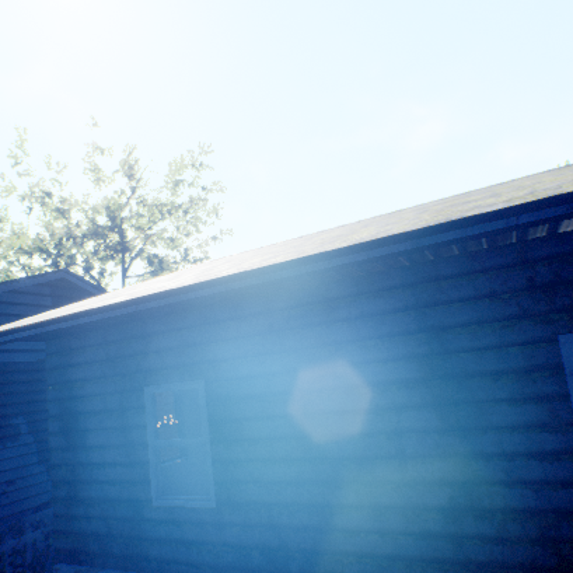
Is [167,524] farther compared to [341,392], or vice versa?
[167,524]

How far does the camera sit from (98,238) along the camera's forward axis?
33.8m

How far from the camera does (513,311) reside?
432 cm

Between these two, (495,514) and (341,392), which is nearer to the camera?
(495,514)

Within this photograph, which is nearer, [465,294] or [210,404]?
[465,294]

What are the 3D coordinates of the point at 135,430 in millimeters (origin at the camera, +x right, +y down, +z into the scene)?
(-2146, 2054, 6174)

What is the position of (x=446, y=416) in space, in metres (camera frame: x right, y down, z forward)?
(1.58, 1.31, 4.46)

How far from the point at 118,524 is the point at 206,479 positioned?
388cm

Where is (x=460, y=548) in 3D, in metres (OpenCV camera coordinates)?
(1.67, 2.53, 4.25)

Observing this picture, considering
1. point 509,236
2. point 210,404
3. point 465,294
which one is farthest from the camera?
point 210,404

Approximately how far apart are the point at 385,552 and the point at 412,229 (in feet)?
11.0

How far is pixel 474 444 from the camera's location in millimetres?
4313

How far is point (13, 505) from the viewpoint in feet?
30.4

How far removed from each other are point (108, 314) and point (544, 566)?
4.93m

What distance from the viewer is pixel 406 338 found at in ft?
15.5

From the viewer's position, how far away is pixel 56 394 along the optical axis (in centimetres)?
696

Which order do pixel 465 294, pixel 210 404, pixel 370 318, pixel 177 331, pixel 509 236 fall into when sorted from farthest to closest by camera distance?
pixel 177 331 > pixel 210 404 > pixel 370 318 > pixel 465 294 > pixel 509 236

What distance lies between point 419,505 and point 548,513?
3.67ft

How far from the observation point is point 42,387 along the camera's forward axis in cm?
1047

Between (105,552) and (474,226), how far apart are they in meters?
6.45

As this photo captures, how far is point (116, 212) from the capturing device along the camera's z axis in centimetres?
3475

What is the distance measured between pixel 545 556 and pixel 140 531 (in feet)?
15.9

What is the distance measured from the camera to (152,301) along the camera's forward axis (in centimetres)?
470
